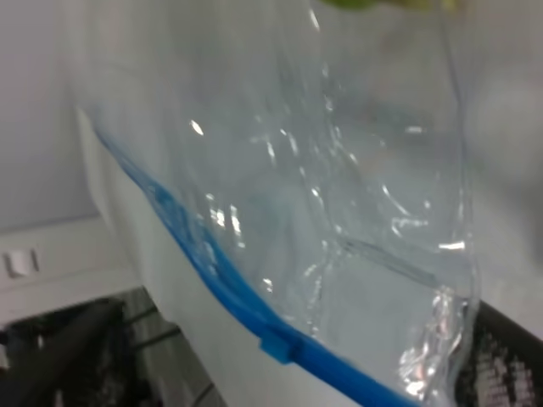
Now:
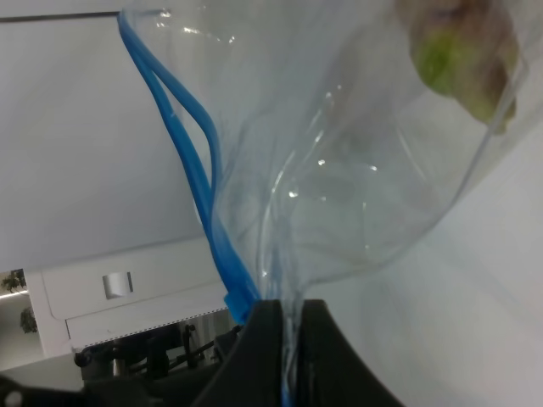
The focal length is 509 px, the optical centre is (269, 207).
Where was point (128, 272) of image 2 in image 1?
[32, 251]
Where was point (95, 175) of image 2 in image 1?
out of view
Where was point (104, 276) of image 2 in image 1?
[6, 255]
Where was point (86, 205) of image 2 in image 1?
out of view
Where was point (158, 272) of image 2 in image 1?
[67, 249]
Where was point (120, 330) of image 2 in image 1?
[26, 309]
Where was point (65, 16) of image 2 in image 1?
out of view
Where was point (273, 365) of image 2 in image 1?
on the gripper
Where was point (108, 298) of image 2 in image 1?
[11, 276]
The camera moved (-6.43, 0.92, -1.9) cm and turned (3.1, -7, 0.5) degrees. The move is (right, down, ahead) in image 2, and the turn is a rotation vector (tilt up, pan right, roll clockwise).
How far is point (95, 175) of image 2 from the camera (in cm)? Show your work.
In image 1: out of view, so can't triangulate
Estimated depth: about 86.4 cm
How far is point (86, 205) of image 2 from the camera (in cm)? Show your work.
In image 1: out of view, so can't triangulate
Estimated depth: about 89.6 cm
